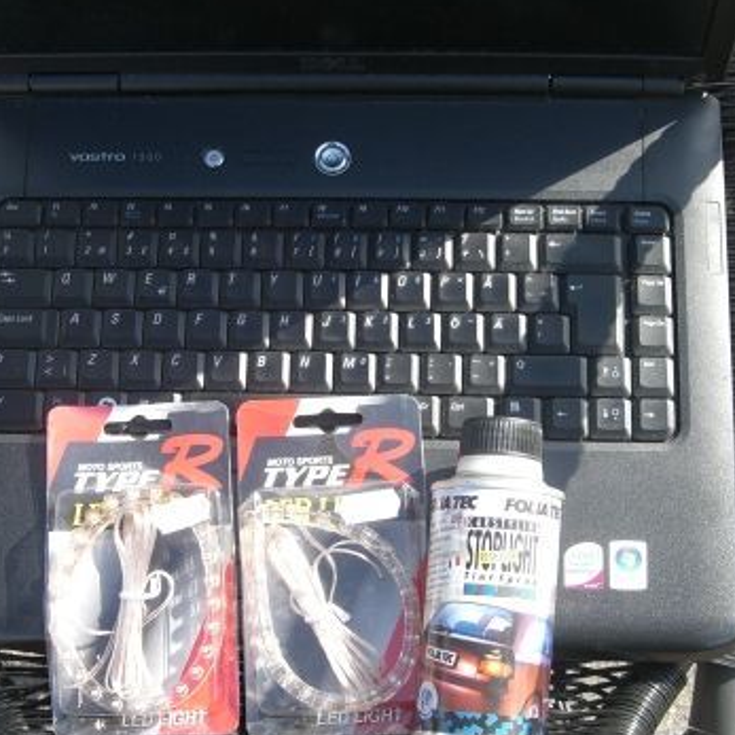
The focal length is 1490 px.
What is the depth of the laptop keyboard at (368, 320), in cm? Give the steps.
Edge pixels: (0, 312), (674, 324)
Physical span ≈ 30.9 cm
Apparent span = √((674 - 0)² + (324 - 312)²) = 674 px
Depth = focal length · physical span / apparent span = 1490 · 30.9 / 674 = 68.3 cm
